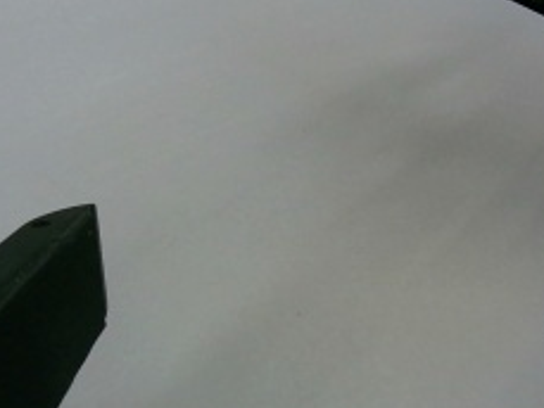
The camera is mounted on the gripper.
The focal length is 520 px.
<question>depth of the surface at column 457, row 46
In inches, please.</question>
<answer>Somewhere near 17.6 inches.</answer>
<question>Tell me how far into the scene the surface at column 89, row 10 sits, measured from the camera. In inches, please.</question>
<answer>It's roughly 15.3 inches from the lens.</answer>
<question>In terms of distance from the camera, by what margin does the surface at column 143, row 247 exceed the surface at column 100, row 354, in inches?</question>
<answer>Roughly 1.5 inches.</answer>
<question>How far from the camera would you say the surface at column 481, row 96 is, in inches?</question>
<answer>15.5 inches or so.</answer>
<question>Measure the straight-line distance from the surface at column 457, row 46 to the surface at column 424, row 79. In inches, please.</question>
<answer>roughly 3.1 inches</answer>
<question>How far is the surface at column 424, row 79 from me, looking through this camera, in inches?</question>
<answer>Depth: 15.7 inches.</answer>
